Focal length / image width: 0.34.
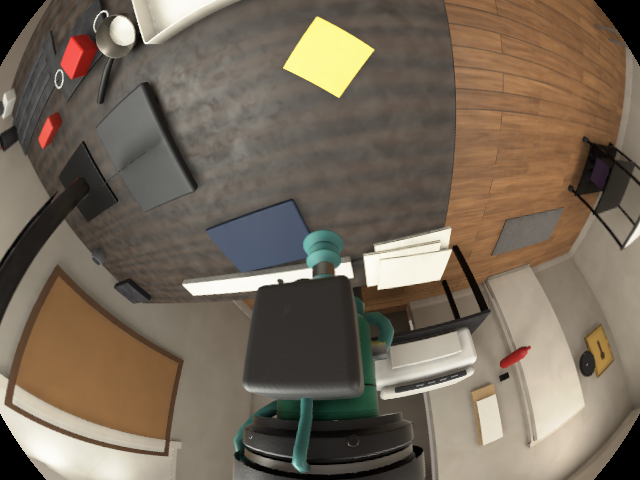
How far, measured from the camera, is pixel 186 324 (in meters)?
1.384

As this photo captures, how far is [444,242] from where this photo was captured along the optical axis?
602 millimetres

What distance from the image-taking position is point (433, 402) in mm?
1478

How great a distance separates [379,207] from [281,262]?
0.326 meters

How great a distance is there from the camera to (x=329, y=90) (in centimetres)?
33.8

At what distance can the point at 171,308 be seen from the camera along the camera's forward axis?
1276 millimetres

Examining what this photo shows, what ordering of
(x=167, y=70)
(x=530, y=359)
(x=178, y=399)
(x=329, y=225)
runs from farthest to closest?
(x=530, y=359) → (x=178, y=399) → (x=329, y=225) → (x=167, y=70)

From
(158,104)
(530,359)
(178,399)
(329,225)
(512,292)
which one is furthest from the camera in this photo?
(512,292)

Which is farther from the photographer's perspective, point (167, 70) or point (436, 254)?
point (436, 254)

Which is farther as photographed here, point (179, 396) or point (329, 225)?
point (179, 396)

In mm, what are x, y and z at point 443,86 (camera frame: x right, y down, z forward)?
(248, -308, 315)

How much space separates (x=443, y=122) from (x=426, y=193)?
18.6 centimetres

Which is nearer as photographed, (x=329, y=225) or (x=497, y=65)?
(x=329, y=225)

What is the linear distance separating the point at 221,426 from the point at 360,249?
2.001 metres

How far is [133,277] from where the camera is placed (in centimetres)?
77.1

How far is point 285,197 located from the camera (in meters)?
0.511

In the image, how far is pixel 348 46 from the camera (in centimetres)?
27.6

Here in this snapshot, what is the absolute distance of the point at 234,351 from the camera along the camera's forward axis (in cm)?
190.0

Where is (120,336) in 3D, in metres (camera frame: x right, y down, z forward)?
(-1.126, 0.544, 0.786)

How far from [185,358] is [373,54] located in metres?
1.907

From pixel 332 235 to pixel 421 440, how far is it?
2.513 m

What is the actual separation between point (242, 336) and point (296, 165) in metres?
2.203

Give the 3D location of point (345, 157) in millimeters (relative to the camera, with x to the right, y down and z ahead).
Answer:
(54, -175, 441)
